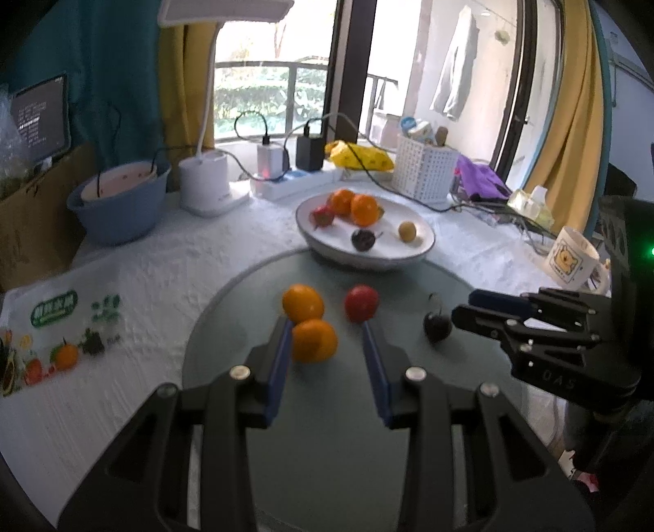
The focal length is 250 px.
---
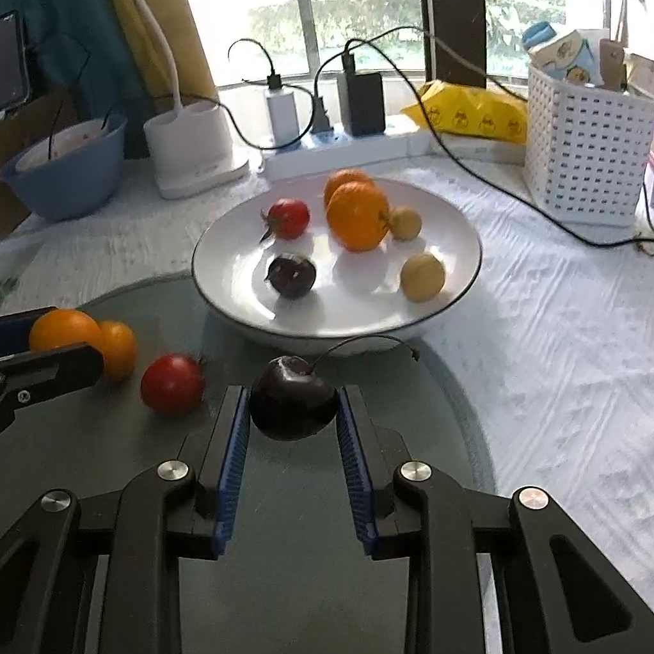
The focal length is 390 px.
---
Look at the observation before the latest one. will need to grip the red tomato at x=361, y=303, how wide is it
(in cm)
2.9
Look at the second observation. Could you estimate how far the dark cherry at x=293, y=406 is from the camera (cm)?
11.3
